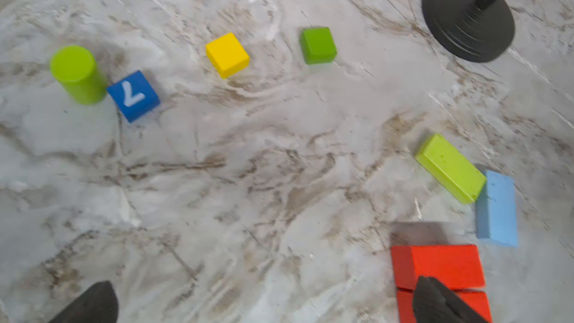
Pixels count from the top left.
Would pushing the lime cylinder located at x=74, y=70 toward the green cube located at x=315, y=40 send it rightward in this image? yes
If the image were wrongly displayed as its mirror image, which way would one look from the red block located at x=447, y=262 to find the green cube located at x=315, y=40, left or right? right
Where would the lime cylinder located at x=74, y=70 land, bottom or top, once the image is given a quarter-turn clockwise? top
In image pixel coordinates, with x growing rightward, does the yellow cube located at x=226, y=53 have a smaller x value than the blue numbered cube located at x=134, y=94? no
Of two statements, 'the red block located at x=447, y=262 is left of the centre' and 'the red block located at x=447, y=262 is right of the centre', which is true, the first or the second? the second
